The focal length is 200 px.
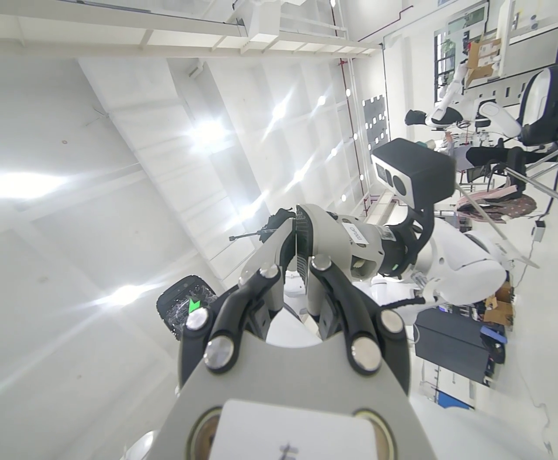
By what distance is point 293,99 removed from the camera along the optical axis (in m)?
4.512

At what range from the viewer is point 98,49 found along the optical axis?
1804 mm

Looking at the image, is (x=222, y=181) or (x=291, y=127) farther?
(x=291, y=127)

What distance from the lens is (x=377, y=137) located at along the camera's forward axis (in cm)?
678.8

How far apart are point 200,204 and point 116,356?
2.175 m

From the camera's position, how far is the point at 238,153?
3.469m

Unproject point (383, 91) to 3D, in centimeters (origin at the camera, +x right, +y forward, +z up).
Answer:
(268.2, 590.2, 377.6)

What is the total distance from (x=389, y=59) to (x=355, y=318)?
24.271ft

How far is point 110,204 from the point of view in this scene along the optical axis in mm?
2346

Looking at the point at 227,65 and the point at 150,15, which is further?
the point at 227,65

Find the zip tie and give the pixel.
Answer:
(243, 235)

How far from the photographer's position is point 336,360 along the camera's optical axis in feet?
0.200

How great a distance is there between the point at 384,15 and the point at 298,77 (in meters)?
2.666

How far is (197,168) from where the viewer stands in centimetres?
291.0

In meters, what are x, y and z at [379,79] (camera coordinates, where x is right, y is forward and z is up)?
(2.517, 5.831, 4.095)

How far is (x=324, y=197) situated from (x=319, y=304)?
5.734 metres

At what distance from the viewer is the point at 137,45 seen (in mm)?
1994

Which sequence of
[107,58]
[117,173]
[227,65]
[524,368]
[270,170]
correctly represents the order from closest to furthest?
[524,368], [107,58], [117,173], [227,65], [270,170]
